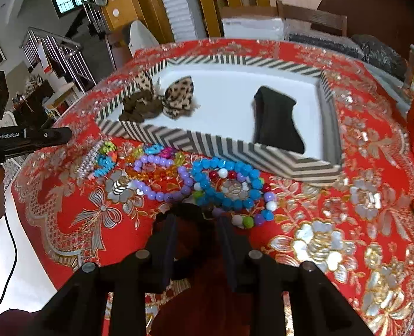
foreground pick, the red counter @ (336, 208) vs the point at (205, 76): The red counter @ (336, 208).
the dark scrunchie @ (189, 231) range from camera: 13 cm.
the point at (196, 209) depth value: 14 cm.
the point at (95, 49) camera depth: 226 cm.
nearer item, the point at (113, 250) vs the point at (212, 250): The point at (212, 250).
distance camera to the point at (234, 128): 22 cm.
the point at (310, 163) observed depth: 13 cm.
